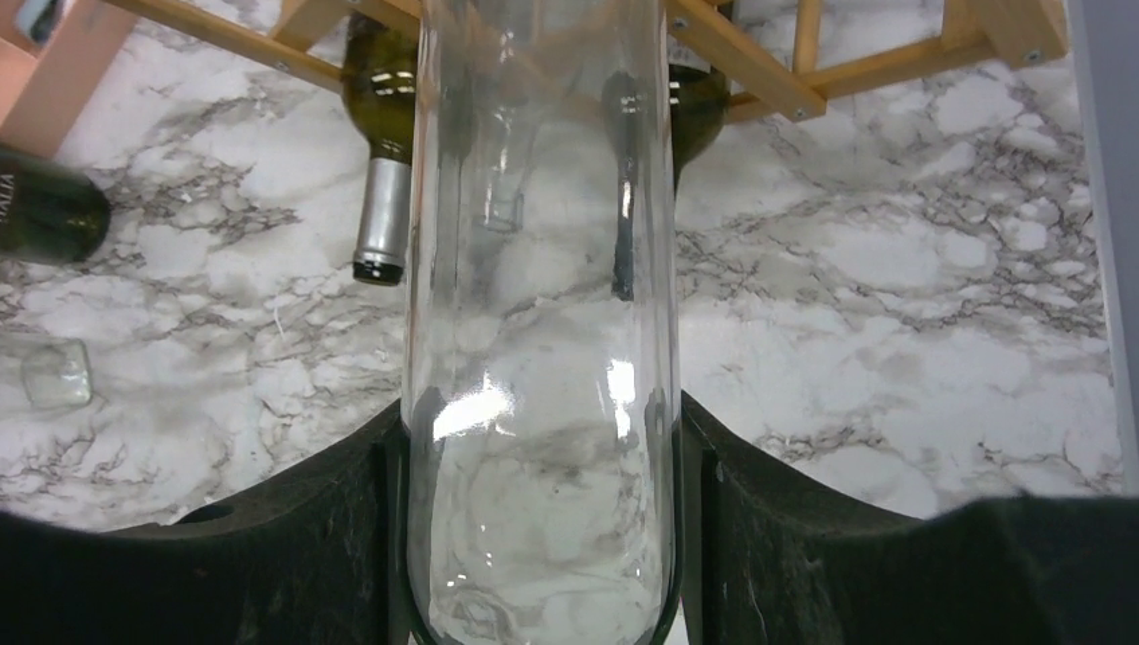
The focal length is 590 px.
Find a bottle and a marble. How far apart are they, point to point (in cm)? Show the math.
Bottle: pixel (53, 204), depth ≈ 38.4 cm
Marble: pixel (895, 336), depth ≈ 39.0 cm
Gap across the image ≈ 57.1 cm
Depth gap = 39.0 − 38.4 = 0.6 cm
Total distance = √(gap across the image² + depth gap²) = √(57.1² + 0.6²) = 57.1 cm
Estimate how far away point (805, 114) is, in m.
0.326
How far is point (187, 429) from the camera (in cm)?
41.4
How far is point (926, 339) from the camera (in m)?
0.389
